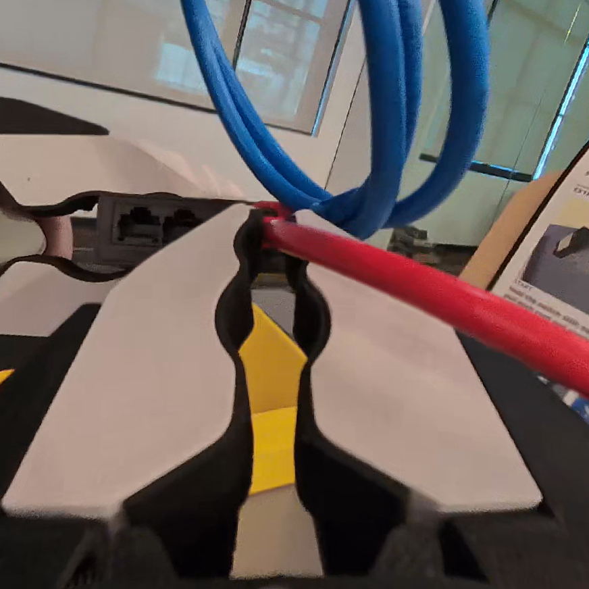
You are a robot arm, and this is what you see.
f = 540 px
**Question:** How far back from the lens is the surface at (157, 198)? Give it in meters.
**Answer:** Roughly 0.182 meters

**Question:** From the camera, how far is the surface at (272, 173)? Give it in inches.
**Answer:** Roughly 6.3 inches

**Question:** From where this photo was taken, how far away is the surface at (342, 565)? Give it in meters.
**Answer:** Roughly 0.422 meters

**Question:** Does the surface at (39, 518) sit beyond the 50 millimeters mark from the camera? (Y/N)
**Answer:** Y

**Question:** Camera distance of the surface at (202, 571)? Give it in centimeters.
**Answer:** Roughly 38.4 centimeters

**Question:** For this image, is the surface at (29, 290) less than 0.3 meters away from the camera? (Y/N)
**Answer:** Y

